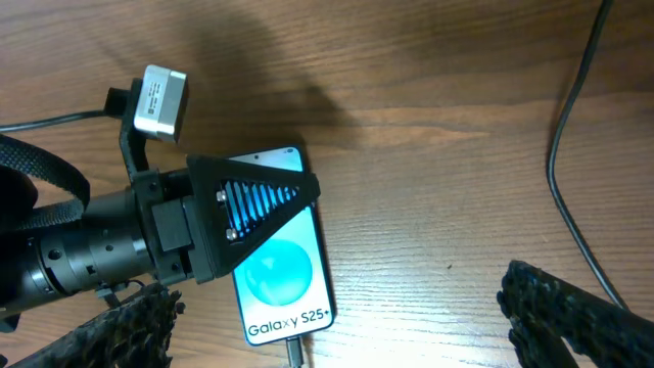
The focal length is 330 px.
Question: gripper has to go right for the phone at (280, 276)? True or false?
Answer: False

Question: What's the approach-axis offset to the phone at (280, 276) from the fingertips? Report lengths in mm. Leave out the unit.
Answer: 152

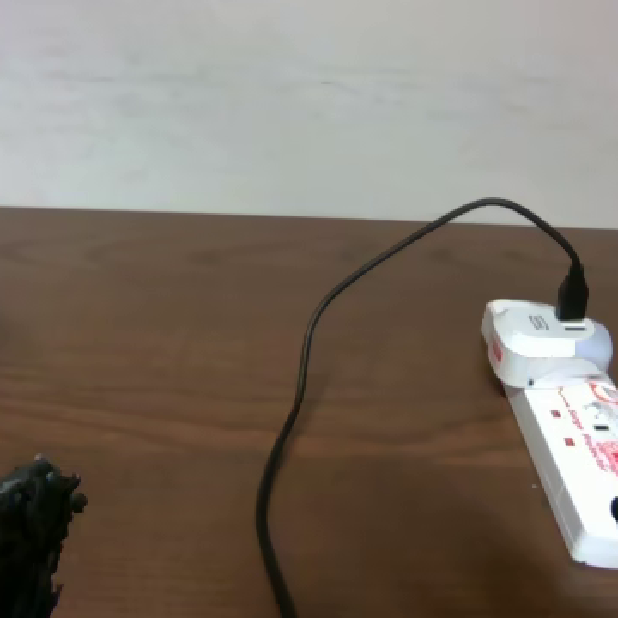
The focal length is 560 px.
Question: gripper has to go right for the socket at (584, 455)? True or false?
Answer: True

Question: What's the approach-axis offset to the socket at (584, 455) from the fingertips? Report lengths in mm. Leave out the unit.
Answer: 163

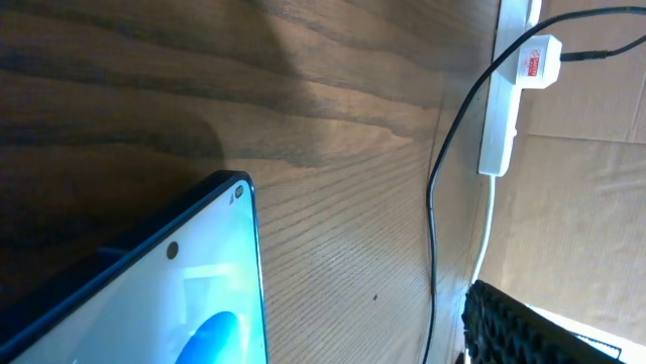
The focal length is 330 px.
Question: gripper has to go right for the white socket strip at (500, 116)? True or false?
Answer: True

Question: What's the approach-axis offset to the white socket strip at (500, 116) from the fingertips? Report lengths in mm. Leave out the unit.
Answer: 284

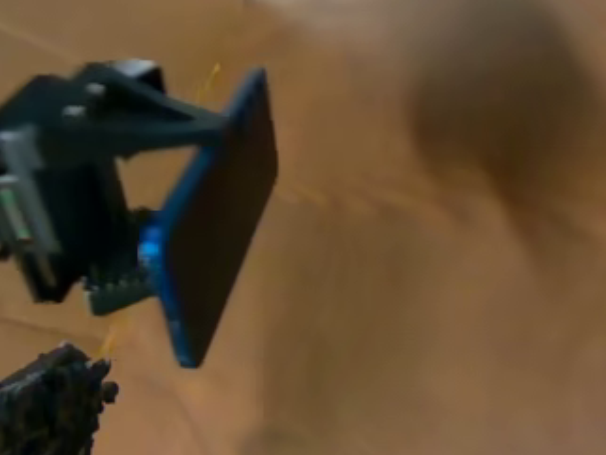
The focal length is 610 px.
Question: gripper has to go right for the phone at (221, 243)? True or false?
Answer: False

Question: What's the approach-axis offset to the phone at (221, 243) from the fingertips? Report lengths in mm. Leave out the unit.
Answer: 165

